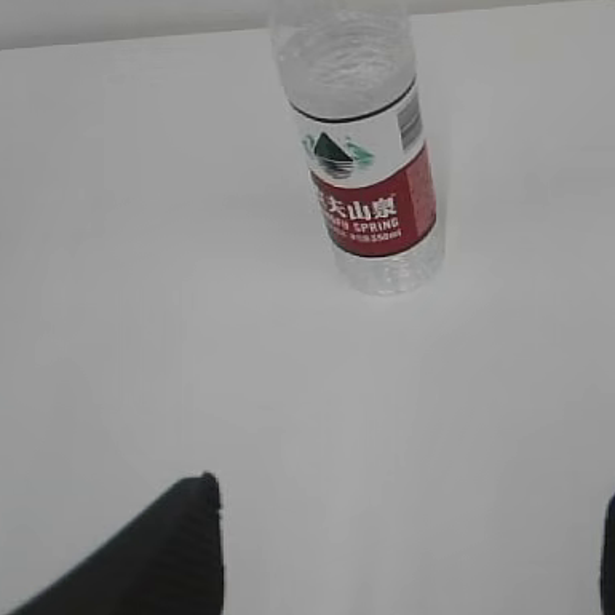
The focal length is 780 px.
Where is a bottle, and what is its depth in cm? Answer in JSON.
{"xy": [341, 35], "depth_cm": 31.3}
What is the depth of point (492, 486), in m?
0.345
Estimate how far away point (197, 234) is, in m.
0.470
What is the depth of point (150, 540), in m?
0.094
